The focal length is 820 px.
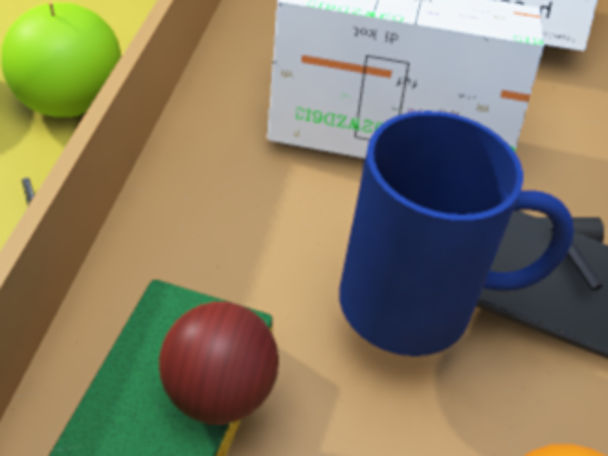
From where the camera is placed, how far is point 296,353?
469 millimetres

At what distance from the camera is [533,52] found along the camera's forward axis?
48.5cm

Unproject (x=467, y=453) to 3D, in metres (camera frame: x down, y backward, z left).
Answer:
(0.116, -0.435, -0.085)

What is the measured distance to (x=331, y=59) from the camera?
0.515 m

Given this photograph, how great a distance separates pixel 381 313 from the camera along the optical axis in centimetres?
41.0

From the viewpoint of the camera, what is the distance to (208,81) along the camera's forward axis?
0.617m

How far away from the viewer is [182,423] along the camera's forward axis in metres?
0.409

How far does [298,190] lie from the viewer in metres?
0.549

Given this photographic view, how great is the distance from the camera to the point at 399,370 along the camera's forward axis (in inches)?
18.30

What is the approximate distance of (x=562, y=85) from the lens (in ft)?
2.076
